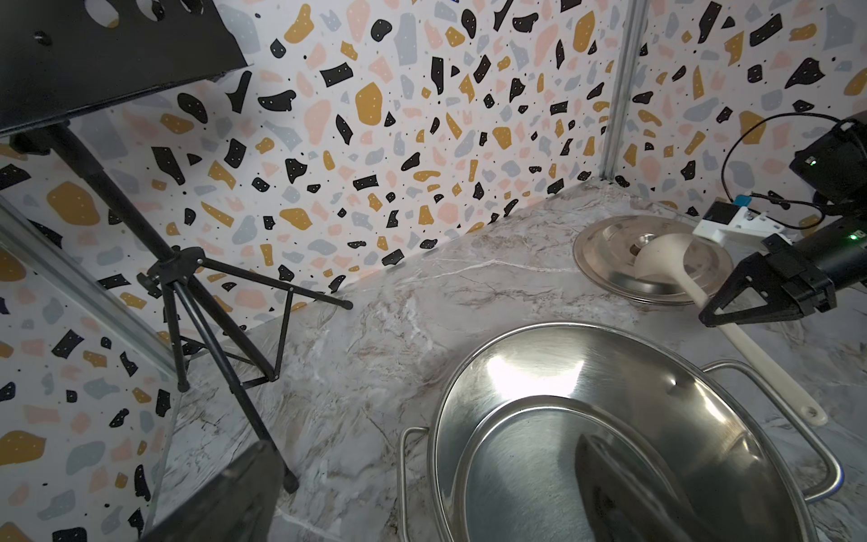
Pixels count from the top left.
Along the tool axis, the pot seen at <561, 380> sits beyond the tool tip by 0.236 m.
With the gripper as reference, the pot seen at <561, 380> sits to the right.
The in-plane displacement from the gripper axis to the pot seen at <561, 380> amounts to 0.174 m right and 0.199 m down.
